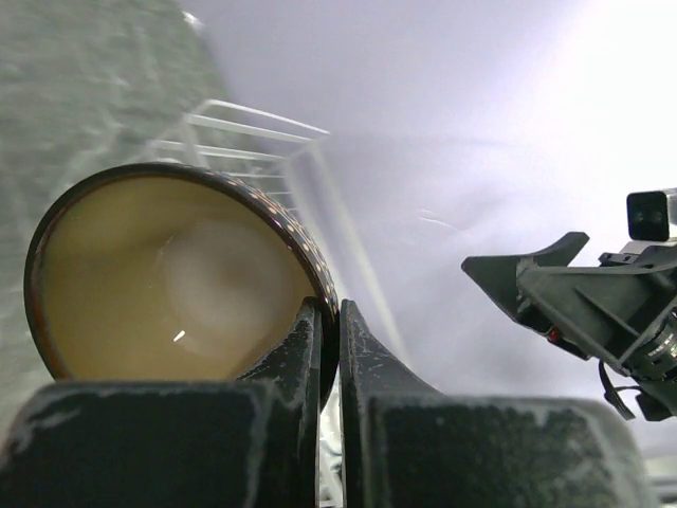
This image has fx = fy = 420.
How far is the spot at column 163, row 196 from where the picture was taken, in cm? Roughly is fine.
16

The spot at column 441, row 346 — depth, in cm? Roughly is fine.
74

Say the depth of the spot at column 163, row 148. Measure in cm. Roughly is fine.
50

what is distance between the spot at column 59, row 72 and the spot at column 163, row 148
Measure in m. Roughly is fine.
0.12

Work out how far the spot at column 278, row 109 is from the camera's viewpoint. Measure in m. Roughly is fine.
0.70

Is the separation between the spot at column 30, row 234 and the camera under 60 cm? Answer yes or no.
yes

